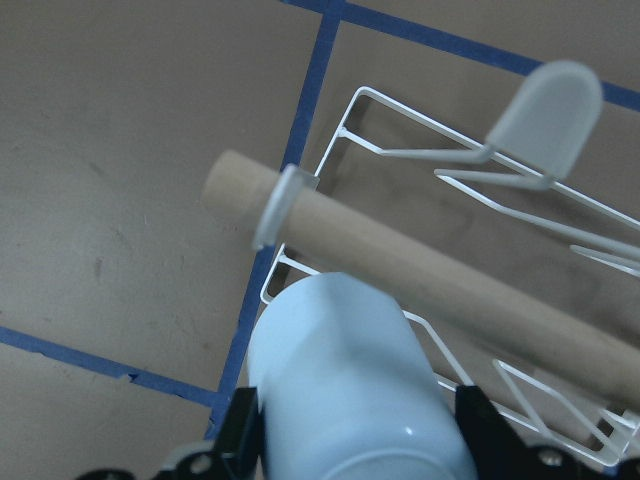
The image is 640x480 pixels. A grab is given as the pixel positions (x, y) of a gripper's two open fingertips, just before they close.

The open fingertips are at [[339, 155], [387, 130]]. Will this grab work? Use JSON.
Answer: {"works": false, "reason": "slips"}

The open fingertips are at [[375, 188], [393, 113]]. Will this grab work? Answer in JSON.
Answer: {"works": true}

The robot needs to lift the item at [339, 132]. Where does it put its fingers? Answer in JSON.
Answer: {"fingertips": [[349, 166], [377, 119]]}

